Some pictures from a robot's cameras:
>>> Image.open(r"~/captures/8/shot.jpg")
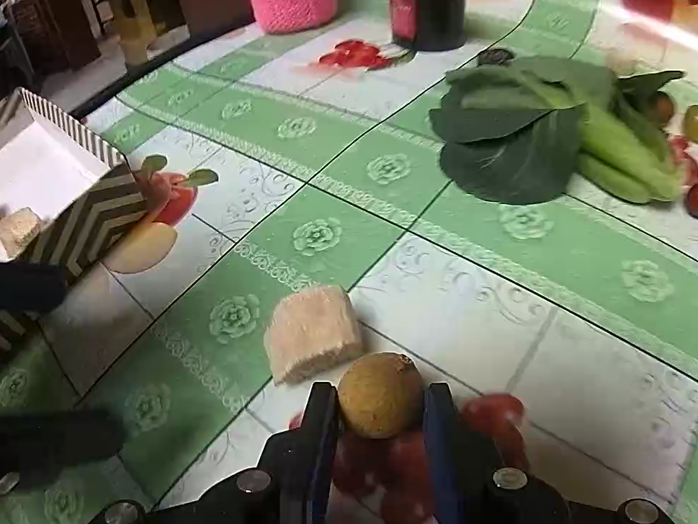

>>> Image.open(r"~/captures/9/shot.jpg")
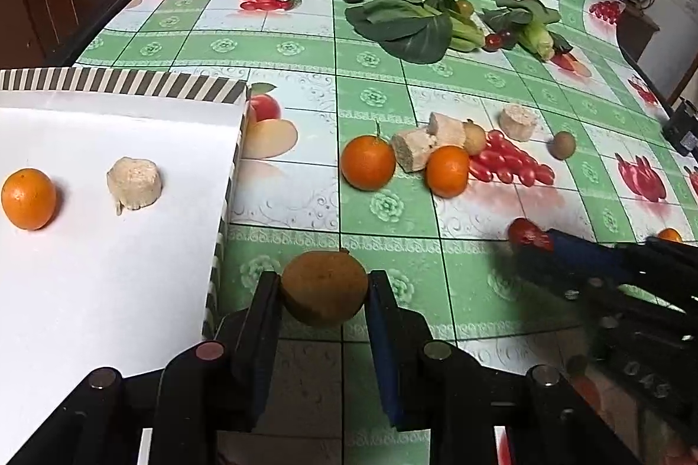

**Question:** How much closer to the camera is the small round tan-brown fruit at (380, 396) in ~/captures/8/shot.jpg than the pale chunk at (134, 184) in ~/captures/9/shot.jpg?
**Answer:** 6.5 cm

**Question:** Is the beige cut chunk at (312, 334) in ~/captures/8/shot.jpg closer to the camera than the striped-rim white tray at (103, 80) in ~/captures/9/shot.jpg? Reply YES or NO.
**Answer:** YES

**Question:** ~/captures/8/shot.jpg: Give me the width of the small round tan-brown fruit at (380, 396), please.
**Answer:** about 2.3 cm

